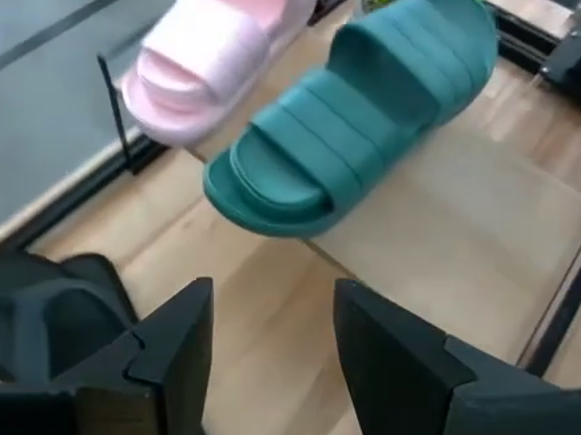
Operator: Distance between pixel 227,103 and pixel 355,108 please
Use centimeters. Digits only.
Robot: 10.9
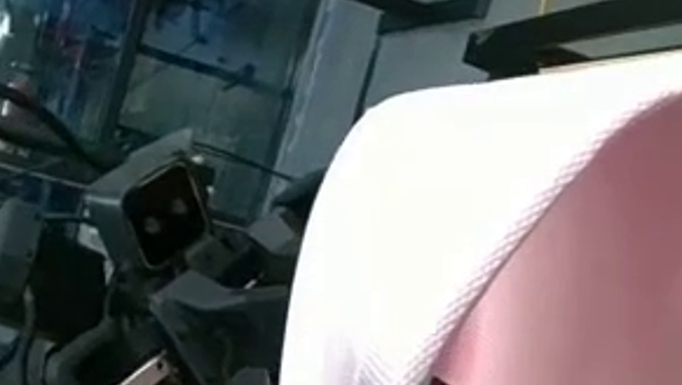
Operator: Distance between pixel 479,12 and pixel 397,62 please
Use centimeters. Digits only.
Robot: 53.2
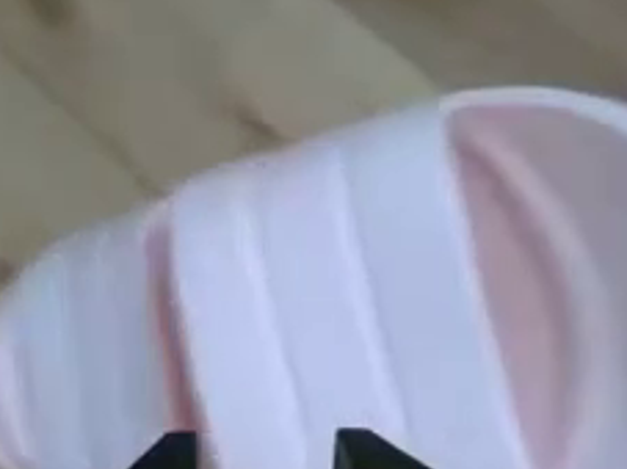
Operator: Distance between pixel 435,70 and pixel 377,379 please
Use centimeters. Digits only.
Robot: 12.0
